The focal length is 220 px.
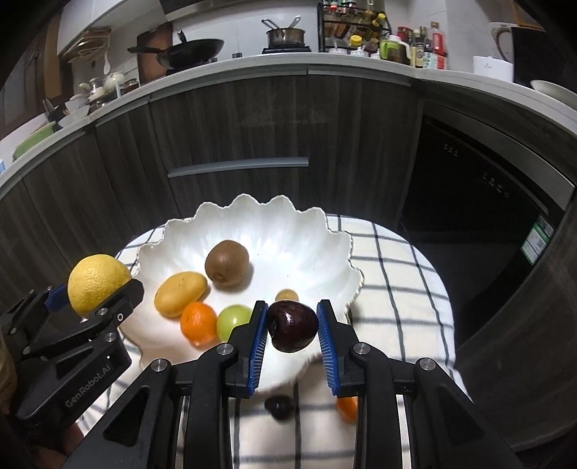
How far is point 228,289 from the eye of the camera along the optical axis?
28.6 centimetres

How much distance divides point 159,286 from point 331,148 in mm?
696

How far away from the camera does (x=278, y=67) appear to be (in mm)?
531

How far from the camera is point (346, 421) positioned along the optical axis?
0.166 m

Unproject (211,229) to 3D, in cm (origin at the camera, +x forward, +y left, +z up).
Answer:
(33.2, 12.6, 3.0)

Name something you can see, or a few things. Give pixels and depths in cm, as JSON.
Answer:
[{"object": "small yellow mango", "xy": [180, 294], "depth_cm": 24.2}, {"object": "dark cherry", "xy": [293, 326], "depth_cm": 10.4}, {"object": "green grape", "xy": [232, 318], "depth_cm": 20.4}, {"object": "white scalloped bowl", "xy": [307, 231], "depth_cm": 30.8}, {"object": "brown kiwi", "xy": [227, 263], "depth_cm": 26.0}]

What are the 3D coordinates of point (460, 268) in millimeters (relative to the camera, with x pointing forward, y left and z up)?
(475, -458, -52)

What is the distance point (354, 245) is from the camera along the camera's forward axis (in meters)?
0.345

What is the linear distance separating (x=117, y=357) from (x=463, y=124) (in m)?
0.708

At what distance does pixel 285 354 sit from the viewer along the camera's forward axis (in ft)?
0.696

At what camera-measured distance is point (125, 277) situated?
129mm

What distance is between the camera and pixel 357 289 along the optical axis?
0.668 feet

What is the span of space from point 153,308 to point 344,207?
81.0 cm

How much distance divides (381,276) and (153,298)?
31.5 centimetres

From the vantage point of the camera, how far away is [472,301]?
1.359 ft

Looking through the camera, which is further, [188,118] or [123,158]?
[123,158]

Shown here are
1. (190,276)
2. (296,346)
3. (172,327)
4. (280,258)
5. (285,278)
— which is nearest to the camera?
(296,346)

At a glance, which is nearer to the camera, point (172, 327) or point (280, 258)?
point (172, 327)
